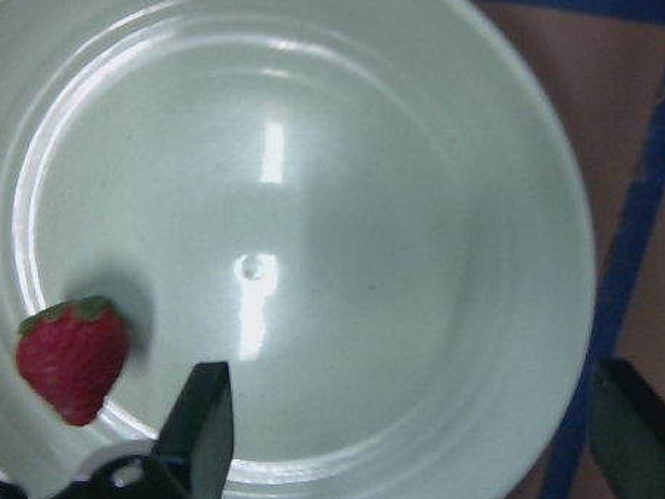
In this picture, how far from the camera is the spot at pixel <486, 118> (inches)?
6.9 in
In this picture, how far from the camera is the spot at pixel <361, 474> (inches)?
8.7 in
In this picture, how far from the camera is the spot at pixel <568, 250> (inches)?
7.0 in
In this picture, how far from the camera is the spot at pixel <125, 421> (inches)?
9.1 in
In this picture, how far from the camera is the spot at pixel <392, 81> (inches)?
7.1 in
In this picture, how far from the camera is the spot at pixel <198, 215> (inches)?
8.1 in
